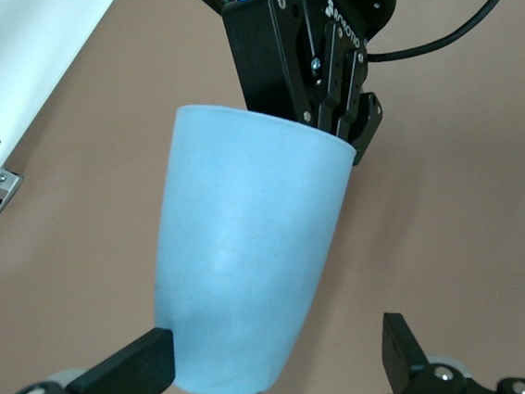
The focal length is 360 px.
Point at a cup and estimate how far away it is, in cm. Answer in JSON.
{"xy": [256, 184], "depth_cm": 13.4}
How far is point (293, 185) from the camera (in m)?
0.137
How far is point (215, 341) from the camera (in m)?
0.140
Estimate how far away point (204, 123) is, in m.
0.136
